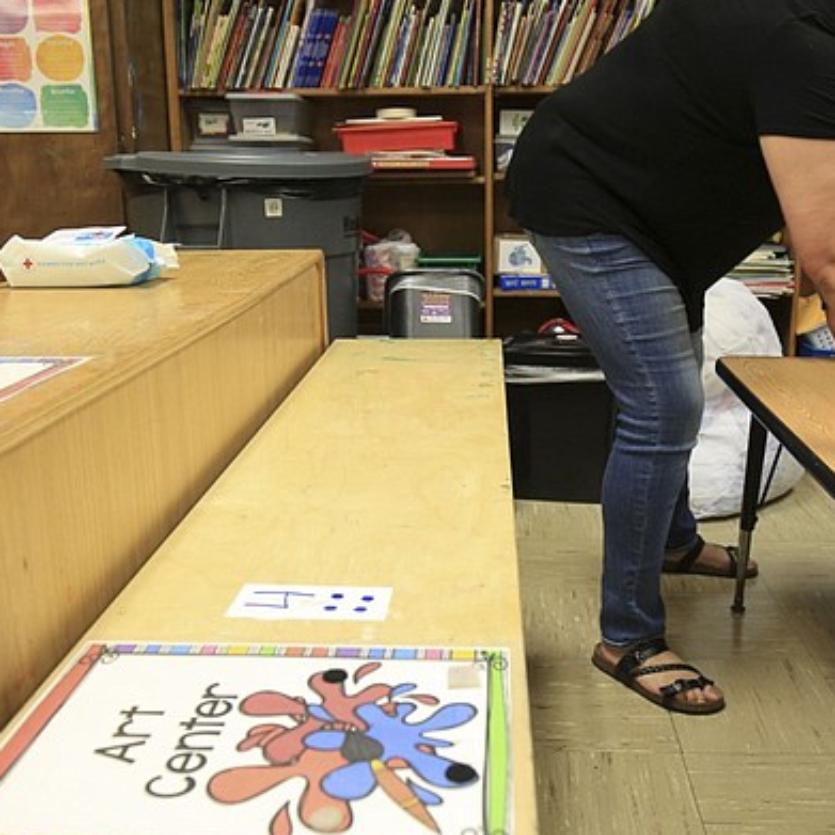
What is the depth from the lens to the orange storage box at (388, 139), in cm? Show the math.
Edge pixels: (335, 135), (458, 135)
True size across the view: about 37.2 cm
Size in pixels = 458 - 335 = 123 px
Focal length: about 980 px
Distance = focal length * true size / size in pixels = 980 * 37.2 / 123 = 296.4 cm
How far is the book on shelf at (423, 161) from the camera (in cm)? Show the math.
Edge pixels: (370, 159), (475, 165)
True size across the view: about 31.7 cm
Size in pixels = sqrt((475 - 370)^2 + (165 - 159)^2) = 105 px
Distance = focal length * true size / size in pixels = 980 * 31.7 / 105 = 295.9 cm
